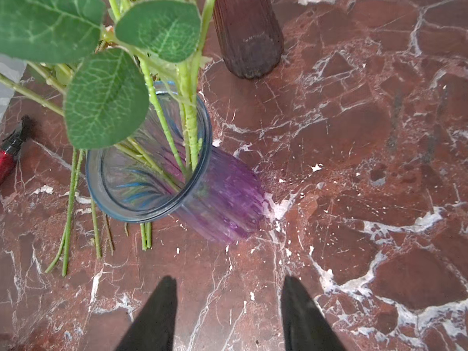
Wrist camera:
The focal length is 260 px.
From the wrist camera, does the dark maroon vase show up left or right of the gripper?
right

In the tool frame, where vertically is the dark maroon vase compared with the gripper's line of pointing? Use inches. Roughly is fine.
2 up

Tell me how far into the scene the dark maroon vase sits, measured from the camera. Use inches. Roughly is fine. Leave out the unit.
14

